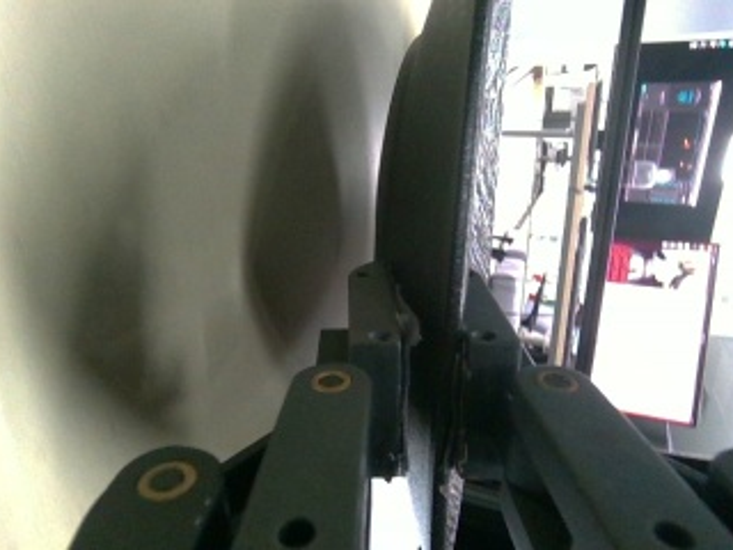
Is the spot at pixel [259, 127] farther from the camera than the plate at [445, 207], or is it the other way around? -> The spot at pixel [259, 127] is further.
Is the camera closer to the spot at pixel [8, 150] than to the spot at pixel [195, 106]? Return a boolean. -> true
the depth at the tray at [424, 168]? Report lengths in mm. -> Somewhere near 94 millimetres.
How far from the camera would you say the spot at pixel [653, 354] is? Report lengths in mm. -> 1769 millimetres.
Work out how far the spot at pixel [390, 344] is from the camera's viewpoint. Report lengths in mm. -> It's 80 millimetres away.
